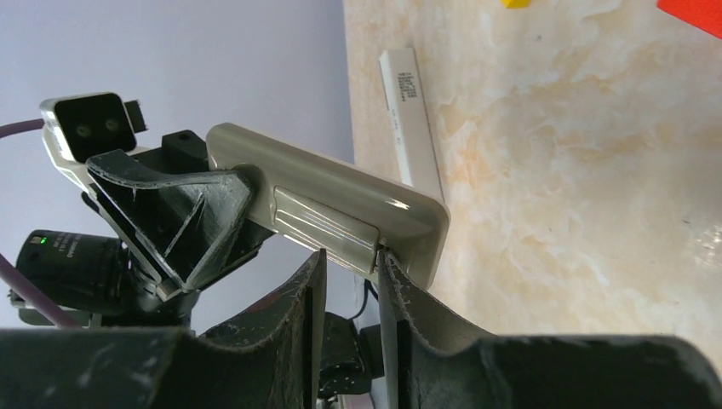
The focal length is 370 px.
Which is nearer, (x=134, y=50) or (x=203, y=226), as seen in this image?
(x=203, y=226)

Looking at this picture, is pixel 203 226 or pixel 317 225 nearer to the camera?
pixel 317 225

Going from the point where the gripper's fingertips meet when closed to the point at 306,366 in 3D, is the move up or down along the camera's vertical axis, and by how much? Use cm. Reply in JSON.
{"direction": "down", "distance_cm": 1.9}

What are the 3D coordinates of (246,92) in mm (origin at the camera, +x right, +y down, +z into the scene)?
(-186, -186, 595)

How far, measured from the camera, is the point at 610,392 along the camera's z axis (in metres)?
0.031

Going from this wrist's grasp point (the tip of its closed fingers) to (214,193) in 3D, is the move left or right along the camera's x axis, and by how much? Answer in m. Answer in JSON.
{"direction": "left", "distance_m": 0.070}

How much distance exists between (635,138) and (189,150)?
249 mm

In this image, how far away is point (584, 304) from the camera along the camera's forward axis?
201mm

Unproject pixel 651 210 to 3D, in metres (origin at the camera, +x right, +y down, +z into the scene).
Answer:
(0.125, 0.002, 0.156)

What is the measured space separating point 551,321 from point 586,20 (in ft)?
0.557

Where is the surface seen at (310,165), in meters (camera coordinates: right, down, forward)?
(-0.022, -0.018, 0.159)

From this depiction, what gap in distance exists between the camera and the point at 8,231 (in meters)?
0.569

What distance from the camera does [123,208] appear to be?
212mm

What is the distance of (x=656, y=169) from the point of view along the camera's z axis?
151mm

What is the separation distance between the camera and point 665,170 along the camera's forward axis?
14.8 cm

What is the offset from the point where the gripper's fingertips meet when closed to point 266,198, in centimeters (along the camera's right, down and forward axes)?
(-4.2, -2.5, 2.8)

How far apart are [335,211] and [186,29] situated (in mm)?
531

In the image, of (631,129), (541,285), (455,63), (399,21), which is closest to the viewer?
(631,129)

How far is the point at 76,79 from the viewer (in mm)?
527

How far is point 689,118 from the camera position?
5.38 inches

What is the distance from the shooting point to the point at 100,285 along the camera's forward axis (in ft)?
0.865

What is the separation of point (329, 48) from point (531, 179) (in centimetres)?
47.6

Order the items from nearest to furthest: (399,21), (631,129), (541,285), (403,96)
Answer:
(631,129) < (541,285) < (403,96) < (399,21)

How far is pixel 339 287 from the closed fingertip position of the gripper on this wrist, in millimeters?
652

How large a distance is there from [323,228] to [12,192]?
647 mm

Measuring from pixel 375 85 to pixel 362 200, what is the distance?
358mm

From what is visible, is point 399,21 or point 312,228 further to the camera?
point 399,21
